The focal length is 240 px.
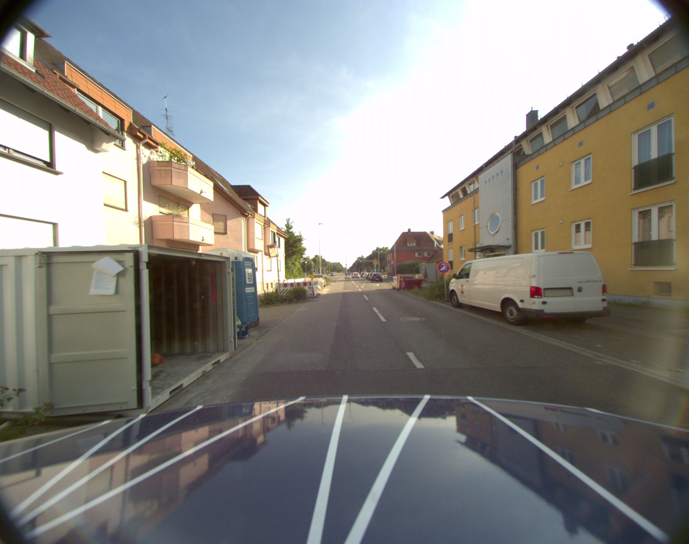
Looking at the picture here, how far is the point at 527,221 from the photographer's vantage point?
13948 millimetres

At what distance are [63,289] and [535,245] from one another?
694 inches

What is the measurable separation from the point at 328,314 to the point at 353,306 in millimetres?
2595

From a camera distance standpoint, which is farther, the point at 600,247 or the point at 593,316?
the point at 600,247

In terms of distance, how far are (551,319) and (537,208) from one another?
10537mm

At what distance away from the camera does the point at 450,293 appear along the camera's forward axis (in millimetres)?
10229

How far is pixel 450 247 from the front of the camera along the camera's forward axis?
80.0ft

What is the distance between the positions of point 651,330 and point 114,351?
33.9 ft

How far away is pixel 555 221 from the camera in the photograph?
12.1 meters

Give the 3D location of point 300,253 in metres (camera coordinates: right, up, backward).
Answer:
(-6.87, 3.23, -36.81)

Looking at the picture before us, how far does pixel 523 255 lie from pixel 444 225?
12.1 m

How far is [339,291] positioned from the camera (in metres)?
20.2

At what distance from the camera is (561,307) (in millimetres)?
5644

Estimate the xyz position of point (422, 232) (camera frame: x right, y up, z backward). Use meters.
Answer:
(17.41, 9.59, -55.00)

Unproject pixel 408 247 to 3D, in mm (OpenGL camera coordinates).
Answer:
(13371, 5702, -51810)

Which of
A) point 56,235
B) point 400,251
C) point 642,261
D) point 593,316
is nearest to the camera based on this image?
point 593,316

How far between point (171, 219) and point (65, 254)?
594cm

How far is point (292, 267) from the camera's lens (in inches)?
1441

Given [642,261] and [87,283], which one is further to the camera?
[642,261]

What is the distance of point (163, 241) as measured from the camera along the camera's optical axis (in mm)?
12523

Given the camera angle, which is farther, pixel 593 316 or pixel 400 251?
pixel 400 251

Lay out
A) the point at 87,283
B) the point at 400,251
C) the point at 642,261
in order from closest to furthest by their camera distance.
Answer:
the point at 87,283 → the point at 642,261 → the point at 400,251

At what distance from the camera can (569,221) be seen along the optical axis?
11.4 metres
